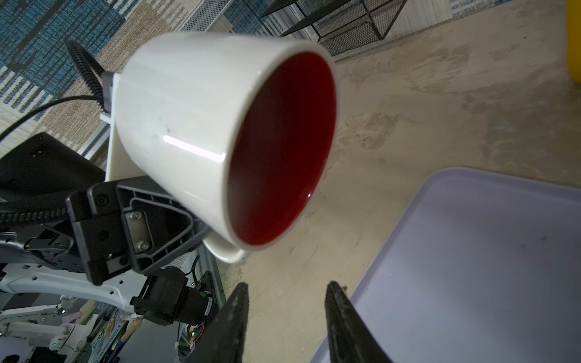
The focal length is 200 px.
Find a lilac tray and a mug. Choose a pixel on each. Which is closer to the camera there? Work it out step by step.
Lilac tray: pixel (469, 288), depth ≈ 19.3 cm
Mug: pixel (227, 102), depth ≈ 6.1 cm
Depths: 6.1 < 19.3
Closer to the camera: mug
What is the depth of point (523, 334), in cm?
15.9
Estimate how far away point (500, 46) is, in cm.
30.5
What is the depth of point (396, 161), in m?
0.326
